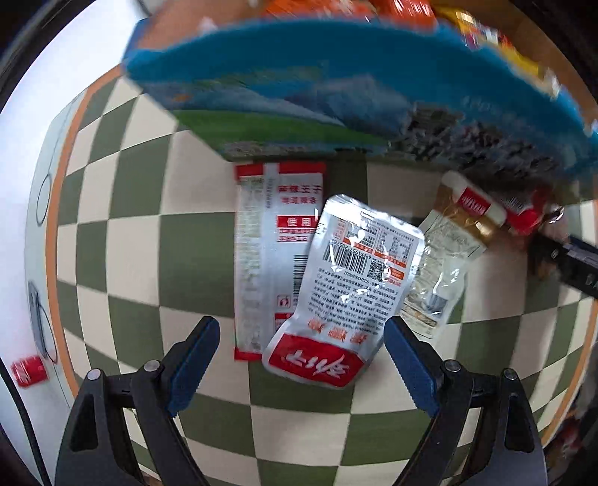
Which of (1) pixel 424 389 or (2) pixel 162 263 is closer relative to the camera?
(1) pixel 424 389

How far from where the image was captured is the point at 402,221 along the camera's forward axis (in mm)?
123

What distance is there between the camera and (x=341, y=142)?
0.113 m

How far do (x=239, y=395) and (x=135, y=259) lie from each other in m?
0.135

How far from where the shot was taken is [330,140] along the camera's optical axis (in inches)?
4.35

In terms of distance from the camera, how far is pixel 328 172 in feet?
0.456

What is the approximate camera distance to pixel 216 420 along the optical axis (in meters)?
0.146

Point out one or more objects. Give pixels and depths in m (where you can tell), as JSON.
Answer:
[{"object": "green-and-cream checkered table", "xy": [157, 254], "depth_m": 0.150}, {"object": "snack box", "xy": [336, 90], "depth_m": 0.067}, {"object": "gold band", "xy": [468, 218]}, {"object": "long silver-and-red packet", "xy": [273, 239], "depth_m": 0.142}, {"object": "small red can", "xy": [28, 370]}]

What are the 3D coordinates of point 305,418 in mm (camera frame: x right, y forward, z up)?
(4, 140, -122)

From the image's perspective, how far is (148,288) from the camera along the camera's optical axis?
0.151 metres

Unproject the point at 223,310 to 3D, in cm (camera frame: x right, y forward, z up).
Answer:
(-5.1, 14.5, -3.7)

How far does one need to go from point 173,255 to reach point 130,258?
1.94 inches

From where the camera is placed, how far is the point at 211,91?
2.58 inches

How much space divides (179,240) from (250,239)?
0.179ft

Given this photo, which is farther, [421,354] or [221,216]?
[221,216]

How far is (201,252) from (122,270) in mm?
86

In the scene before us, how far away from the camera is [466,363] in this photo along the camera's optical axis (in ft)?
0.421

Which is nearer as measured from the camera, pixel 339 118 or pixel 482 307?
pixel 339 118
